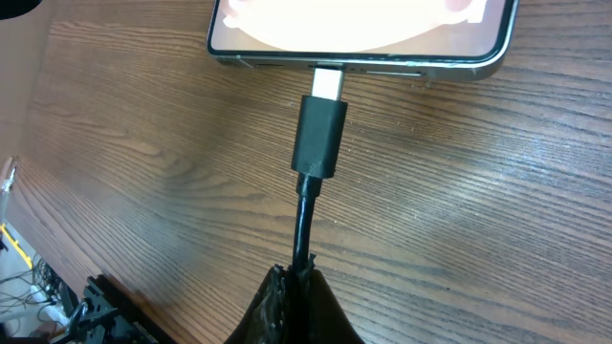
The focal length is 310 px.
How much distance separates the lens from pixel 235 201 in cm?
33.9

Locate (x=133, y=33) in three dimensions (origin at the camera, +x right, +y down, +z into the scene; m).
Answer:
(-0.264, -0.213, 0.478)

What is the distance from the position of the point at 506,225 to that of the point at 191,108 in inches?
13.89

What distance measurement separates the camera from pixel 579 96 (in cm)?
20.2

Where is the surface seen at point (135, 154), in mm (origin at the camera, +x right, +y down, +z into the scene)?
(-240, -23, 441)

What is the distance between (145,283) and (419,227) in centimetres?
35.2

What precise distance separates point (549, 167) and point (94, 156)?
58.2 centimetres

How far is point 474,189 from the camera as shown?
226 mm

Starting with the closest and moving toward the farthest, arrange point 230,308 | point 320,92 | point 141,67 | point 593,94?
1. point 320,92
2. point 593,94
3. point 230,308
4. point 141,67

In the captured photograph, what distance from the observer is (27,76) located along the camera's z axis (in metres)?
0.65

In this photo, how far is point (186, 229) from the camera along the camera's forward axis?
37.3 cm

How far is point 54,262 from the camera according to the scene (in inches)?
20.86

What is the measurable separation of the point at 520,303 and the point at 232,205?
0.27 m

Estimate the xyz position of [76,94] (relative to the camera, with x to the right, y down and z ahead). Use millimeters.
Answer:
(-404, -137, 549)

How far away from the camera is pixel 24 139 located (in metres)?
0.65

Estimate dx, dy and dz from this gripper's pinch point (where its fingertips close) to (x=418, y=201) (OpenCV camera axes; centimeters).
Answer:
(9.1, -1.1, 15.0)

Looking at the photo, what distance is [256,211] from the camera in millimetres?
323

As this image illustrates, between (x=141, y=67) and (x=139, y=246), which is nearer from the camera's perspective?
(x=139, y=246)

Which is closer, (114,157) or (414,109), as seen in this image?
(414,109)

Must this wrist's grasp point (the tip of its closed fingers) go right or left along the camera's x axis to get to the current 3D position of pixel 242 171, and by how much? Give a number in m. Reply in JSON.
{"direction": "left", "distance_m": 0.066}

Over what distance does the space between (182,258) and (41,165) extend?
43.9 centimetres

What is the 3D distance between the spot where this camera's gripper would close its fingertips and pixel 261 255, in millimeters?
230

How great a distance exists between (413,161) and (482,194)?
5.5 centimetres

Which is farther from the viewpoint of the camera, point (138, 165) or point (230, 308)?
point (138, 165)

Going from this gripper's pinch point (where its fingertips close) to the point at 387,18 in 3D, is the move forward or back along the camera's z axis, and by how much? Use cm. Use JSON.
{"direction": "back", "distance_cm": 2.1}

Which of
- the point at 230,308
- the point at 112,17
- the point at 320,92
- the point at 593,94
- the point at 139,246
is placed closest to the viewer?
the point at 320,92

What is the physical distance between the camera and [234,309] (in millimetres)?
325
